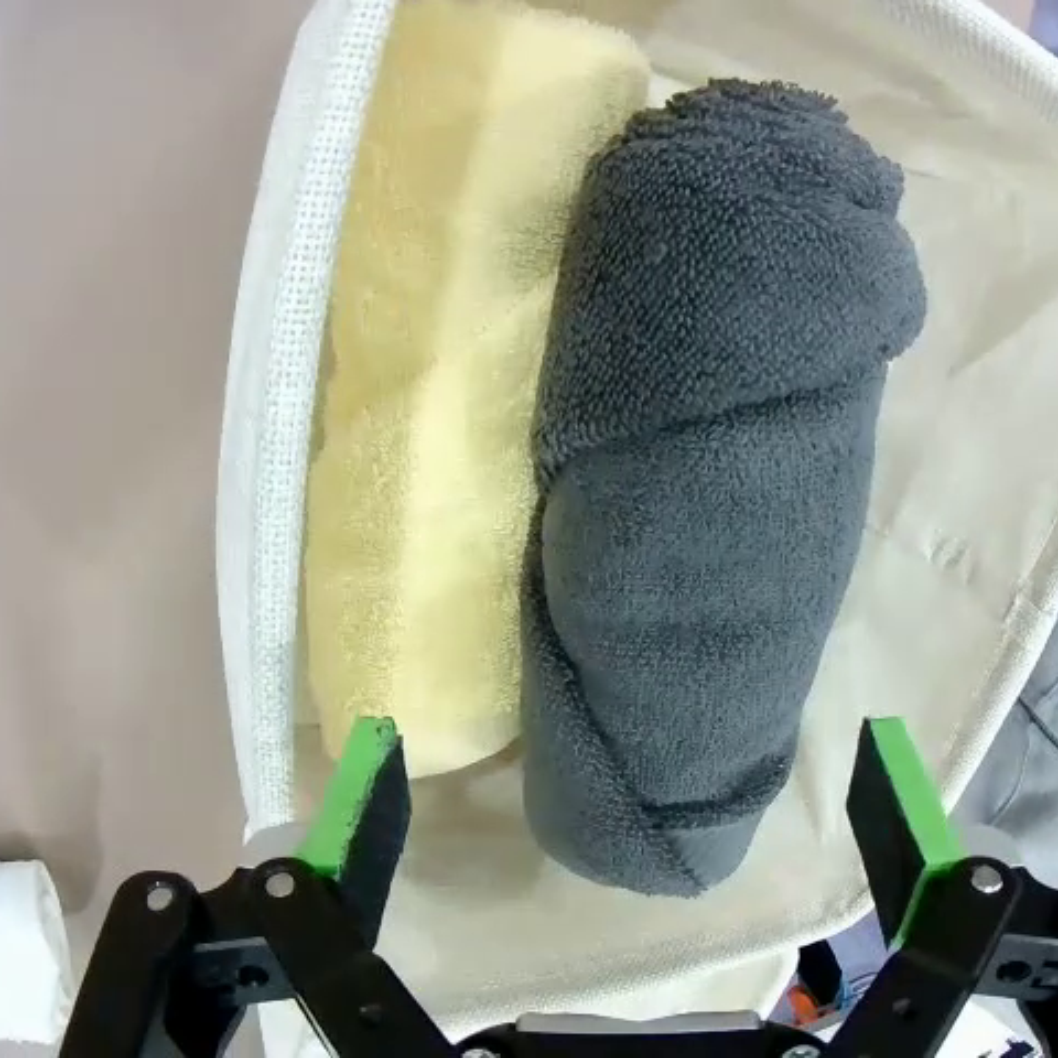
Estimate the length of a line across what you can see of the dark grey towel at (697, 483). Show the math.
Physical size ≈ 7.5 cm
Opposite edges: (537, 441), (863, 528)
Size in the image = sqrt((863 - 537)^2 + (528 - 441)^2) = 337 px
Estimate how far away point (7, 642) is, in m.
0.220
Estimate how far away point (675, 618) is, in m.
0.169
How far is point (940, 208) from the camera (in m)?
0.258
